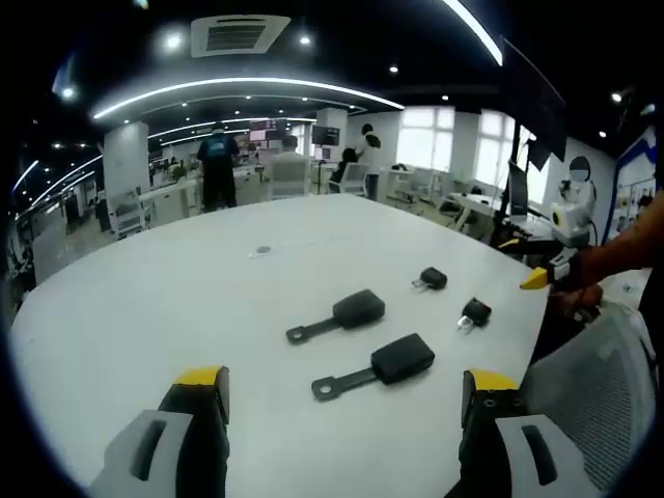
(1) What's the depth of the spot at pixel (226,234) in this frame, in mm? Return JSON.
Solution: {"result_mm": 655}
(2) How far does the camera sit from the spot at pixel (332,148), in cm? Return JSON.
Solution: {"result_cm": 419.5}
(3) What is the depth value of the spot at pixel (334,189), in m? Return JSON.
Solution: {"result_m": 3.427}
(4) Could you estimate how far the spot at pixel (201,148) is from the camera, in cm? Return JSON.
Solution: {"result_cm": 226.0}
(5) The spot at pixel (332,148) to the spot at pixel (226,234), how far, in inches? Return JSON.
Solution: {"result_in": 168.1}
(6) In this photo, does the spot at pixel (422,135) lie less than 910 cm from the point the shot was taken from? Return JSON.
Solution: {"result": true}
